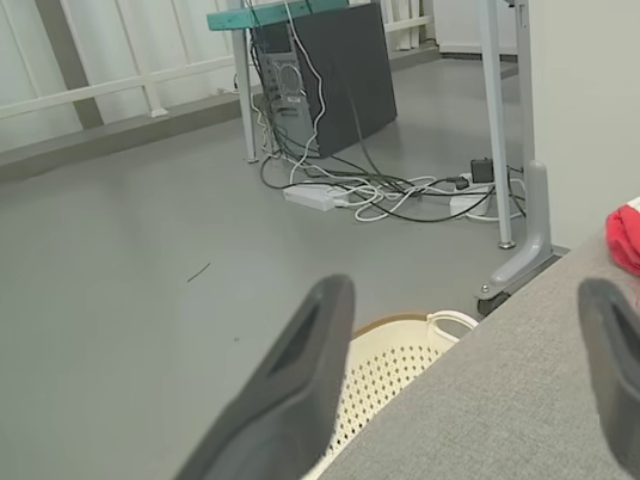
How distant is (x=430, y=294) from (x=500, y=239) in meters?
0.220

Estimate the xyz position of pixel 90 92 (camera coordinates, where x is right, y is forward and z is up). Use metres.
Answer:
(-0.962, 2.867, 0.636)

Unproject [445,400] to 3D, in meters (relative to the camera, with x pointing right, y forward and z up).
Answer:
(0.073, 0.337, -0.096)

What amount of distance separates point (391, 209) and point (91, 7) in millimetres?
1815

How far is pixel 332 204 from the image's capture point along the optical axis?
5.685ft

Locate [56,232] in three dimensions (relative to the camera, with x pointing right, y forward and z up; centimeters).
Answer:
(-82.3, 215.5, 2.1)

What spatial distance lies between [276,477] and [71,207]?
249.4 cm

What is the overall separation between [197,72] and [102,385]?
2.117 metres

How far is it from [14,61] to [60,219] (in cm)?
83.5

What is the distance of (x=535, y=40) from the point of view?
91.4cm

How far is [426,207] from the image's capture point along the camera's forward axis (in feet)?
5.147

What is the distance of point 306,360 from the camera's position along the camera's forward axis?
0.283 feet

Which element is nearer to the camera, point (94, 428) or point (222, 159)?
point (94, 428)

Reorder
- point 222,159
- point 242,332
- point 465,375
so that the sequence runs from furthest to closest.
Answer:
point 222,159 → point 242,332 → point 465,375

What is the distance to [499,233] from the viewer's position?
132.2 centimetres

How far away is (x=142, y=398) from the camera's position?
1166 millimetres

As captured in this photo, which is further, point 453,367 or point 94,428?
point 94,428

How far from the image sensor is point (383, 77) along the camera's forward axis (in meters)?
2.210

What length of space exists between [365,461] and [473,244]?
106.4 cm

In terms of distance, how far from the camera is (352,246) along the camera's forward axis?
148.5 centimetres

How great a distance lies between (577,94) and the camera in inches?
34.87

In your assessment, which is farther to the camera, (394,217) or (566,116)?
(394,217)

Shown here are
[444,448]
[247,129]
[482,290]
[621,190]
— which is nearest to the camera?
[444,448]
